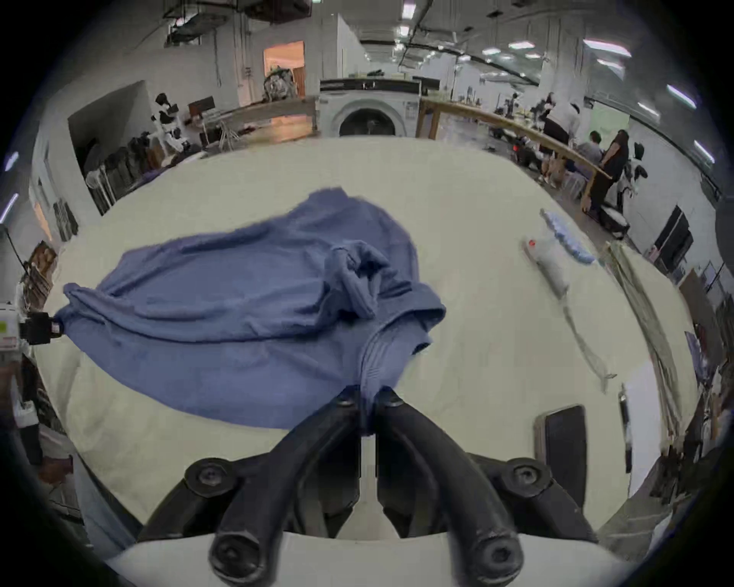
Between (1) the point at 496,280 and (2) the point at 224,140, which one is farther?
(2) the point at 224,140

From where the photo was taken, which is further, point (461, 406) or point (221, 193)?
point (221, 193)

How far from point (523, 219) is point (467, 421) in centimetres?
44.6

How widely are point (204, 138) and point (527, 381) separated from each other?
6.22 metres

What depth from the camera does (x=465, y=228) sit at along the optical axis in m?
0.35

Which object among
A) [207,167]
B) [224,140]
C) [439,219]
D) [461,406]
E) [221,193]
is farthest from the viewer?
[224,140]

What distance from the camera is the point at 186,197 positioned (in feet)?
1.50

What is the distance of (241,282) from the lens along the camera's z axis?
25.6 centimetres

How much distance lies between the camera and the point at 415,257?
284 mm

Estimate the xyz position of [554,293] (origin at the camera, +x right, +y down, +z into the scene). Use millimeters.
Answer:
(300, 0, 262)

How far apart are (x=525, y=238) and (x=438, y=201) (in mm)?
191

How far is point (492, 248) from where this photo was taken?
12.52 inches

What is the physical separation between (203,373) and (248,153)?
34.89 inches

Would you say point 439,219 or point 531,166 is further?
point 531,166

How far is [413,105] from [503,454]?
1.48 meters

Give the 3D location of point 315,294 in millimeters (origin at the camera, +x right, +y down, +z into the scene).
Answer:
(-51, 1, 212)

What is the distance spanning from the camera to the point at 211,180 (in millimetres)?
516

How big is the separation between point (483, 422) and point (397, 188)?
43.7 cm

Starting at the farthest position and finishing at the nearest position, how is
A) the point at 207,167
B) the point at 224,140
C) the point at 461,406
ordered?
the point at 224,140 > the point at 207,167 > the point at 461,406

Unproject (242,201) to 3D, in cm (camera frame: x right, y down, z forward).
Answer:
(-27.6, -20.4, 40.3)

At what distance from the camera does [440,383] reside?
19.6cm

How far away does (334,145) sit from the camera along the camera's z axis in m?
0.66

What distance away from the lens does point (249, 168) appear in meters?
0.54
